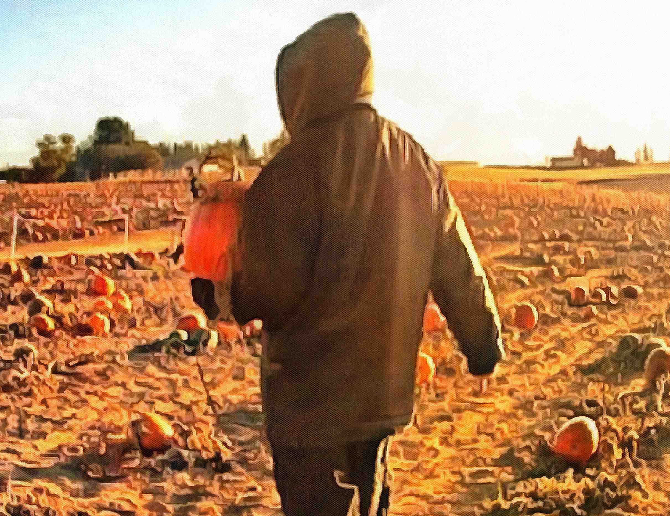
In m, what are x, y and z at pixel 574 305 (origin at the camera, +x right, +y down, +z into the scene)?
(1.02, 0.20, 4.16)

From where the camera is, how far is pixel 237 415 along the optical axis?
3.83 metres

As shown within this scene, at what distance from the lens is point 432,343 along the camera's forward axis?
14.0 ft

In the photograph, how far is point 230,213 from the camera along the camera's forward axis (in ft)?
6.97

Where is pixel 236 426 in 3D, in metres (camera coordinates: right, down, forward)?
(-0.38, 0.65, 3.77)

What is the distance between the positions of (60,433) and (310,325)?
2013 millimetres

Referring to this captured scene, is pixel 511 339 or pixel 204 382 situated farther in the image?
pixel 511 339

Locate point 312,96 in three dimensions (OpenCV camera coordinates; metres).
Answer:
(-0.05, -0.34, 2.02)

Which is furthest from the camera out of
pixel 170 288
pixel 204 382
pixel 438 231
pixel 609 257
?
pixel 170 288

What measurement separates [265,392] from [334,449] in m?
0.19

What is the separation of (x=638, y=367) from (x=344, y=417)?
8.09 feet

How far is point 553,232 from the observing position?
3.93m

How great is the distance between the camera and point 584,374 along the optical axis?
4111mm

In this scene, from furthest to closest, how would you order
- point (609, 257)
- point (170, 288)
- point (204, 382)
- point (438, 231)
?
point (170, 288)
point (609, 257)
point (204, 382)
point (438, 231)

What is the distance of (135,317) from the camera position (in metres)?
4.71

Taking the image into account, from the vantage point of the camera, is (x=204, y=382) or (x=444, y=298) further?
(x=204, y=382)

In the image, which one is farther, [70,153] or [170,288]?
[170,288]

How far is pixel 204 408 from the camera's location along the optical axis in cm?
393

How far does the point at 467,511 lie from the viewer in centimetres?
337

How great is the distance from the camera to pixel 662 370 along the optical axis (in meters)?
4.16

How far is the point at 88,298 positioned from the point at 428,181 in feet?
11.3

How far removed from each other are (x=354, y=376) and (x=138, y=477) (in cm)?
168

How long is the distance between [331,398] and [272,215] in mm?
421
